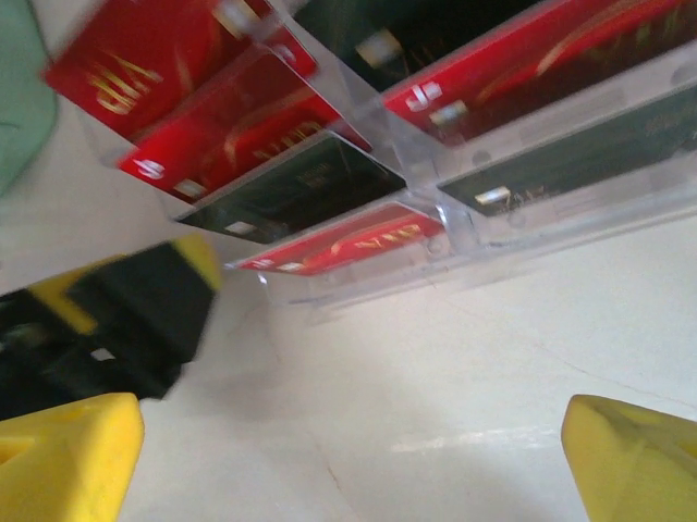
Suppose you drive the end effector forward by 5 in. Would you still come up short of the stand at <545, 234>?
Answer: No.
distance left right from fingers to the stand at <545, 234>? A rough figure will do.
Answer: 3 in right.
